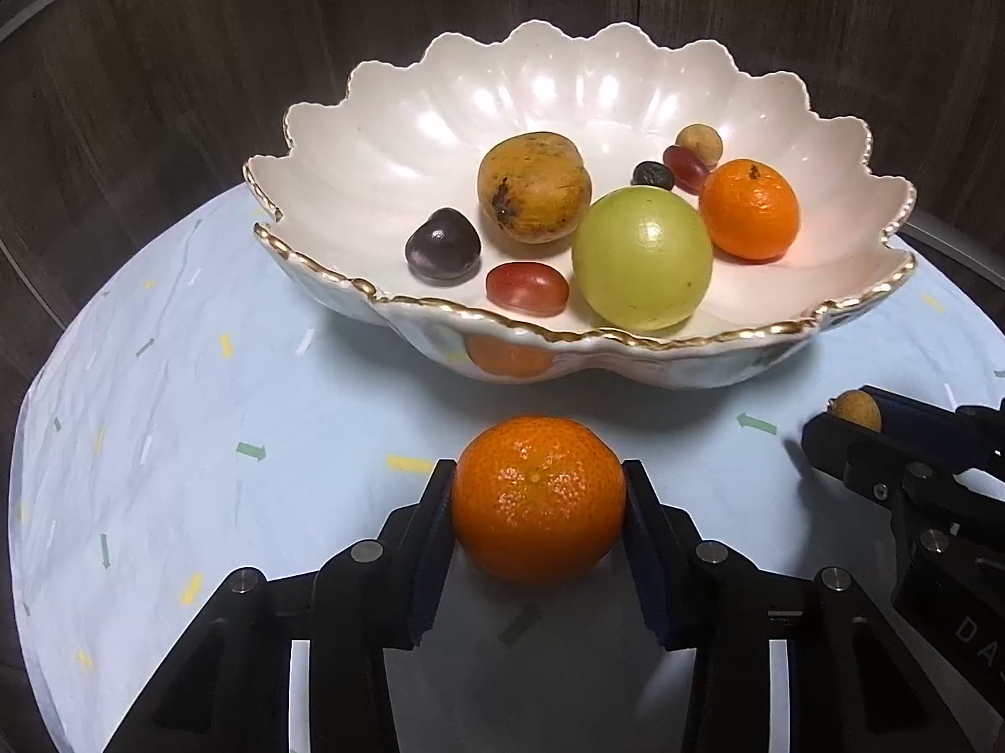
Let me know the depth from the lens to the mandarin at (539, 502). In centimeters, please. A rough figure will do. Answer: Around 9 centimeters.
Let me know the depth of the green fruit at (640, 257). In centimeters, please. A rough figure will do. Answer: Around 12 centimeters.
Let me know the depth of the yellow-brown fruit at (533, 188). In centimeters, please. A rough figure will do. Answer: Around 15 centimeters.
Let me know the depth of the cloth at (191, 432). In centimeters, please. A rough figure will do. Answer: Around 14 centimeters.
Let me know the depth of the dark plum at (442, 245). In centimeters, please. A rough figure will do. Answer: Around 16 centimeters.
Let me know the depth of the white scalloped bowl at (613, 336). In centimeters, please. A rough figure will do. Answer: Around 8 centimeters.
